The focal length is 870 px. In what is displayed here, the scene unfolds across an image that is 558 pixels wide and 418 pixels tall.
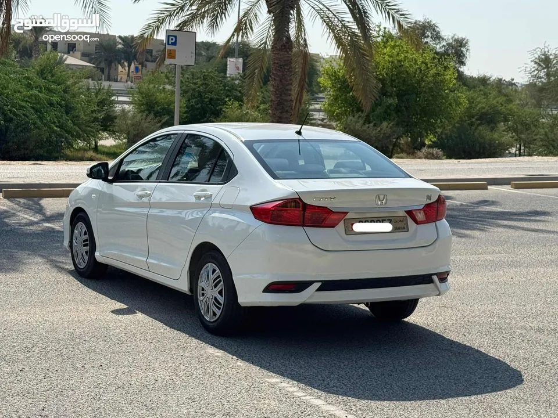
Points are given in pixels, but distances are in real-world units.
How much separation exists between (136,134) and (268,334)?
37.2m

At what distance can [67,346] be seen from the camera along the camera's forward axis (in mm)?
6078

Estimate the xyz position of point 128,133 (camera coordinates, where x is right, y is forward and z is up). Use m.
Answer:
(-7.46, 43.00, 3.73)

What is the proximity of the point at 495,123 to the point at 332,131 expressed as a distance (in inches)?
2084

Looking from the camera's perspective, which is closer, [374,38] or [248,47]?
[374,38]

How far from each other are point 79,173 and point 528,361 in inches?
641

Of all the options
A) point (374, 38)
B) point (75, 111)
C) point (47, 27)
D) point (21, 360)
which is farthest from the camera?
point (47, 27)

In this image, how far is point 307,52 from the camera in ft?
73.8

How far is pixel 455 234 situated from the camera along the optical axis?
1249 cm

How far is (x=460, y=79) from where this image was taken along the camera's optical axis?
72.7m

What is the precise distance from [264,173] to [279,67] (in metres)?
13.7

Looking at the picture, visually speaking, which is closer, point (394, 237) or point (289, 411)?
point (289, 411)

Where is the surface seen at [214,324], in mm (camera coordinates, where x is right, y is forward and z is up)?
(-478, 6449, -859)

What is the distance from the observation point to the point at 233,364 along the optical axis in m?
5.76

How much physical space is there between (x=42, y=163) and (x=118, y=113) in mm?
19977

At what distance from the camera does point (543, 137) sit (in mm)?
48406

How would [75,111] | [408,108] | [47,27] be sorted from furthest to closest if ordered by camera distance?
[47,27] → [408,108] → [75,111]

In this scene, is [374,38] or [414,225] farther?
[374,38]

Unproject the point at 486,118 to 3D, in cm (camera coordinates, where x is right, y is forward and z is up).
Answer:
(1415, 5919, 617)

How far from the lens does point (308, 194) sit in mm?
5965

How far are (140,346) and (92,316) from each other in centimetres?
102

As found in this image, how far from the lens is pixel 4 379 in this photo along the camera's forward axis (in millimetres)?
5297

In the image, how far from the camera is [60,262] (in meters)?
9.43
